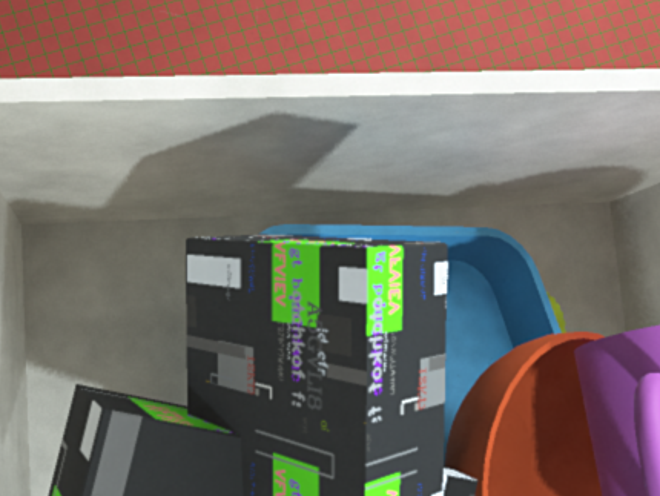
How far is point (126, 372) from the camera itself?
19.08 inches

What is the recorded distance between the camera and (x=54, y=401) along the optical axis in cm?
47.2

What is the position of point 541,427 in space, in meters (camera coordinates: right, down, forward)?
(0.106, 0.092, 0.433)

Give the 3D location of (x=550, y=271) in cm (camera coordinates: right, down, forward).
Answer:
(14.2, 1.5, 56.1)

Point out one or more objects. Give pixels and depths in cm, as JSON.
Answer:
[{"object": "box", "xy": [324, 481], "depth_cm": 25.9}, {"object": "bowl", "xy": [534, 481], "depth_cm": 43.0}]

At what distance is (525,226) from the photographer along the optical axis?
1.846ft

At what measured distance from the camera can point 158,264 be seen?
500mm

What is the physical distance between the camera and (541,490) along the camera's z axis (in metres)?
0.431

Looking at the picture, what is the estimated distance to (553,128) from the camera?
1.262 ft

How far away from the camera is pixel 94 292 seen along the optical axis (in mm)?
488

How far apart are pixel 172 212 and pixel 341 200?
0.331 feet

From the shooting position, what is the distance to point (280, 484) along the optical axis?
10.77 inches
